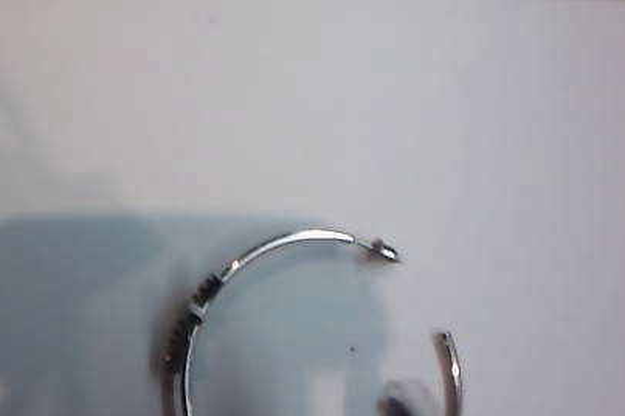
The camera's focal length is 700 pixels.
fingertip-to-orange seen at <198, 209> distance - not in view
earring position in the image - <261, 359>
